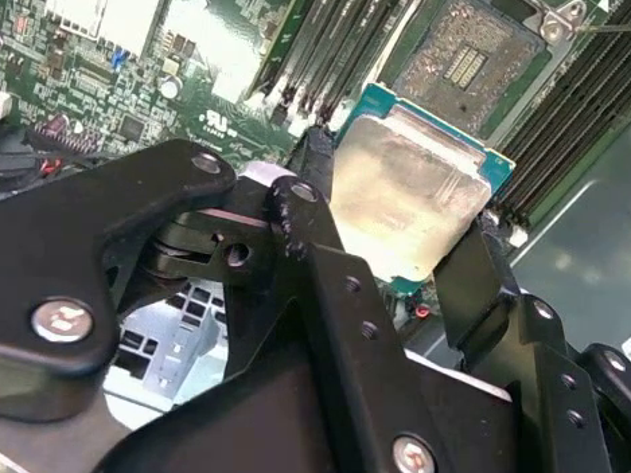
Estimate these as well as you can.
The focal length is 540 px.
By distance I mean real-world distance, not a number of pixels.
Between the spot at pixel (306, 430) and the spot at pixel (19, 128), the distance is 28.5 cm.
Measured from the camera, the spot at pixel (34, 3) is 25.3 cm away.
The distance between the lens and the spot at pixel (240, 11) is 24.6 cm.
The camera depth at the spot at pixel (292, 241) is 9.5 cm.
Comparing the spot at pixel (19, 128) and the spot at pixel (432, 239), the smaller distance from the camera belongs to the spot at pixel (432, 239).
